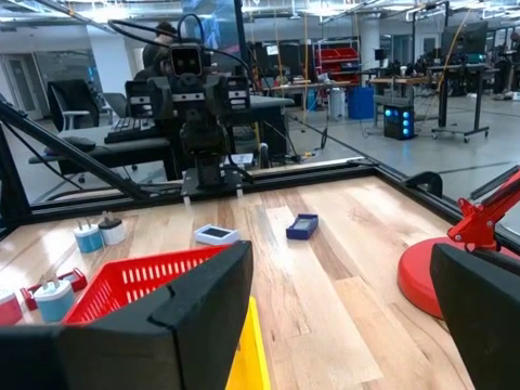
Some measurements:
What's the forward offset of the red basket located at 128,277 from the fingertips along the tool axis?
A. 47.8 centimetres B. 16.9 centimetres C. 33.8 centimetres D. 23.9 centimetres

D.

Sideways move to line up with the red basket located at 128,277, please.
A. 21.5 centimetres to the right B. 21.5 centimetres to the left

B.

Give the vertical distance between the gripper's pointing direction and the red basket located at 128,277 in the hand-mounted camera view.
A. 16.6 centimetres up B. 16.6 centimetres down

B.

